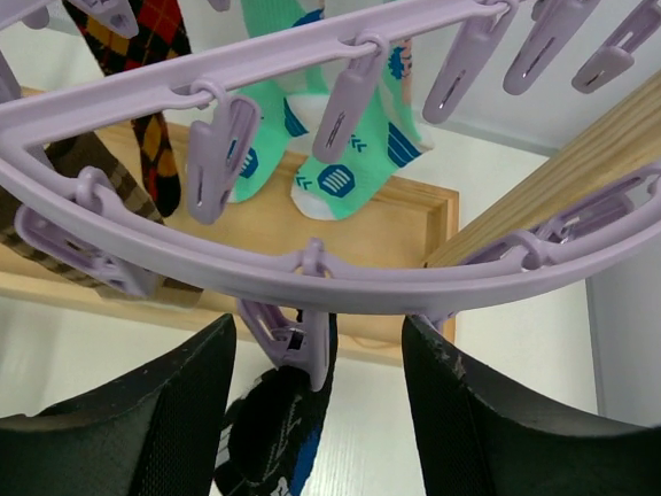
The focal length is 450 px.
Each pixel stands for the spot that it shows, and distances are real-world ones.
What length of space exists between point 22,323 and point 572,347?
68.7 cm

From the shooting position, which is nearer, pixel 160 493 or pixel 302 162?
pixel 160 493

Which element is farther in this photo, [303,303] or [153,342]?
[153,342]

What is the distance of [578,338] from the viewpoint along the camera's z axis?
628mm

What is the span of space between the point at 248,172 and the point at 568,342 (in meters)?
0.493

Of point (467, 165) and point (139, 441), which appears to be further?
point (467, 165)

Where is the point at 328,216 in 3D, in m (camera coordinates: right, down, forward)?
(-0.002, -0.041, 0.597)

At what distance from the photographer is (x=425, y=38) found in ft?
1.987

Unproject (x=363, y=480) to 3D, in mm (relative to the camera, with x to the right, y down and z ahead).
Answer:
(37, 261, 495)

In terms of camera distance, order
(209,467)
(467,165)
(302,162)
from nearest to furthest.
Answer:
(209,467)
(302,162)
(467,165)

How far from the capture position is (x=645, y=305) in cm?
60.3

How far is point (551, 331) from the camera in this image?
0.622 m

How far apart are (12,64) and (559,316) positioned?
819 millimetres

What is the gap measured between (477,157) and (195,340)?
674mm

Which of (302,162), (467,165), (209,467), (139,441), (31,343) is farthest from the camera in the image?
(467,165)

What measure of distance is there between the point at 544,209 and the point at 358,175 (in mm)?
247

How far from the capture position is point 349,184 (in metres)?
0.572

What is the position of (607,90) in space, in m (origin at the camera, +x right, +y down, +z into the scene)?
(0.395, -0.225, 0.643)

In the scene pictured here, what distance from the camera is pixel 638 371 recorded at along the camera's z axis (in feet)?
1.939

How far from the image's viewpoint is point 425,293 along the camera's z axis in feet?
0.380

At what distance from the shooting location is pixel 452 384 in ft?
0.296

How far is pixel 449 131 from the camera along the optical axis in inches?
28.25

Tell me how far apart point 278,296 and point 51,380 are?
46.6 centimetres
